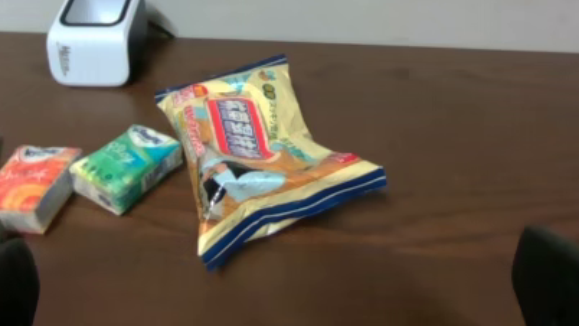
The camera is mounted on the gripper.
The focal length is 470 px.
<question>For the white scanner to come early in a sideways sweep across the picture, which side should the sweep start on, left or right?</question>
<answer>left</answer>
<question>Does the white scanner appear somewhere other than right of the photo's centre?</question>
<answer>yes</answer>
<question>Starting at the middle of the photo, does the path to the orange box at pixel (26, 189) head towards or away from the left border?</question>
<answer>towards</answer>
